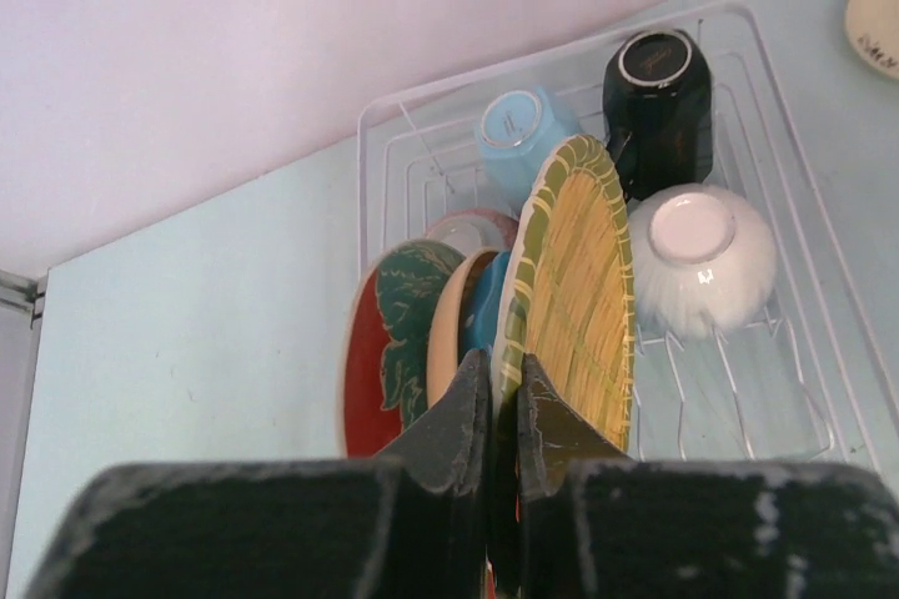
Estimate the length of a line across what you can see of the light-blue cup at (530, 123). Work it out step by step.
Physical span ≈ 7.1 cm
Edge pixels: (490, 177), (553, 94)
Apparent span = √((553 − 490)² + (177 − 94)²) = 104 px
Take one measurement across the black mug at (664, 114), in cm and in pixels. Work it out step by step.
Physical span ≈ 7.1 cm
Edge pixels: (604, 114), (711, 114)
Apparent span = 711 − 604 = 107 px
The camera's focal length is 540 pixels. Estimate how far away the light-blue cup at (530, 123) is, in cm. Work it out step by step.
Distance = focal length × physical span ÷ apparent span = 540 × 7.1 ÷ 104 = 36.9 cm
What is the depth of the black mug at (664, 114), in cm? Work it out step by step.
Distance = focal length × physical span ÷ apparent span = 540 × 7.1 ÷ 107 = 35.8 cm
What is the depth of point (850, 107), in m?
0.446
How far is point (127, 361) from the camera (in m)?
0.563
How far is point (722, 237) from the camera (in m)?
0.343
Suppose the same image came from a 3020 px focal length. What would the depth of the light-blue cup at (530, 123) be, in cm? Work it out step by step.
Distance = focal length × physical span ÷ apparent span = 3020 × 7.1 ÷ 104 = 206.2 cm
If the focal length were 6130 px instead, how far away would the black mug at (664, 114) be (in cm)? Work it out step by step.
Distance = focal length × physical span ÷ apparent span = 6130 × 7.1 ÷ 107 = 406.8 cm
